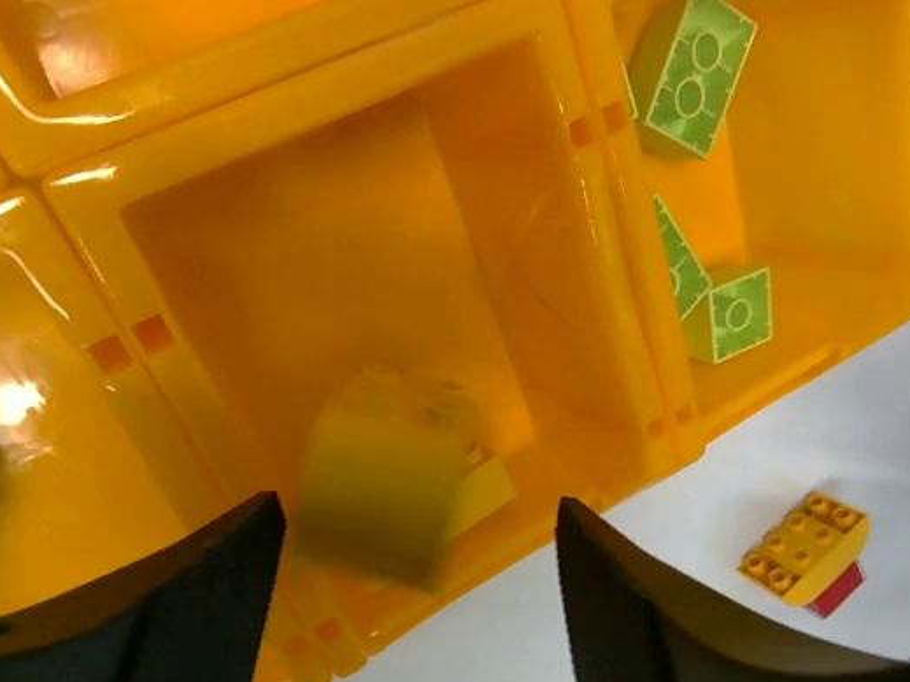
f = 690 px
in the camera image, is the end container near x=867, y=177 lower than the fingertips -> no
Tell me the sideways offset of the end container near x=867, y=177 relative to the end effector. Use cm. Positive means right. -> 14.9
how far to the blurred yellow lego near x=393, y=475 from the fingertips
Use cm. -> 1.8
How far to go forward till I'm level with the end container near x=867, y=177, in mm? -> 133
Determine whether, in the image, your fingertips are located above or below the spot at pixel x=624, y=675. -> above
